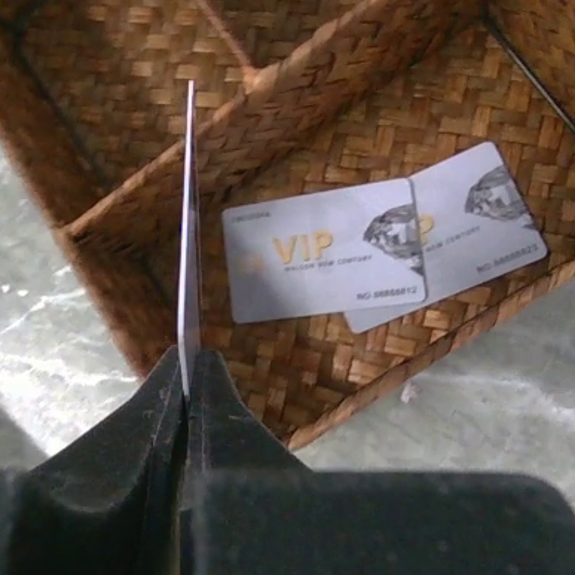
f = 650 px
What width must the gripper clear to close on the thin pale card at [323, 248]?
0.053 meters

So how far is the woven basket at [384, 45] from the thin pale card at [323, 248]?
0.088 meters

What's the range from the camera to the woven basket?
0.248 meters

